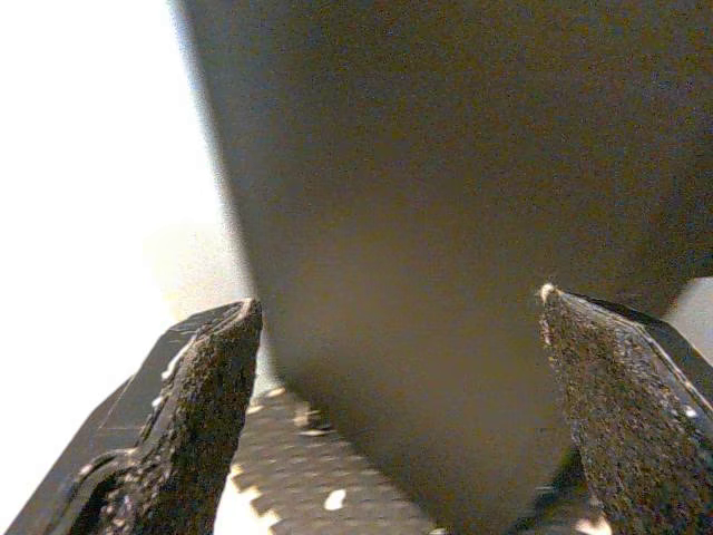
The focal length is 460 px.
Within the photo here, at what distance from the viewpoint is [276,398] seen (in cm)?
87.4

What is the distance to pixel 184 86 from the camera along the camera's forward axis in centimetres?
48.7

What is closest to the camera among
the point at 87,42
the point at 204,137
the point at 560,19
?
the point at 560,19

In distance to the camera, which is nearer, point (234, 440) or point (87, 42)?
point (234, 440)

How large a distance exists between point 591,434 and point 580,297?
27 millimetres

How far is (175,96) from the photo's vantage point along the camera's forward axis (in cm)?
48.6

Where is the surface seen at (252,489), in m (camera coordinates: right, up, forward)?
(-0.186, -0.381, 0.768)

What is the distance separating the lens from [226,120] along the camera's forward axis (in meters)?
0.488

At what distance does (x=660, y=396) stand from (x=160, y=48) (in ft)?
1.690

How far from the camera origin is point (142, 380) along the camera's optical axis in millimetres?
69

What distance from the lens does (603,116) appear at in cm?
21.8

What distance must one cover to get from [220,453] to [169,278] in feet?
1.944

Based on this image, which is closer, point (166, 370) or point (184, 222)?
point (166, 370)

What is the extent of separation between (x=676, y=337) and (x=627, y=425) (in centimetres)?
1.6

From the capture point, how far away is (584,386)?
0.289 feet

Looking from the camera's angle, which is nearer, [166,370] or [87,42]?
[166,370]

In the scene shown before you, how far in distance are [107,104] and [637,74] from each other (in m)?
0.455

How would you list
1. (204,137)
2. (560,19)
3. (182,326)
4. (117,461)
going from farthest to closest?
(204,137)
(560,19)
(182,326)
(117,461)

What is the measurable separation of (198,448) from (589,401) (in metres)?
0.071

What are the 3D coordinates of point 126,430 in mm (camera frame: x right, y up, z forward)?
(-32, -23, 62)

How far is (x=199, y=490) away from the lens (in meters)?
0.073

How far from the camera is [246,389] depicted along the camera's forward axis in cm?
9.9

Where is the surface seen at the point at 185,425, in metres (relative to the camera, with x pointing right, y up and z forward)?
(-0.026, -0.023, 0.066)
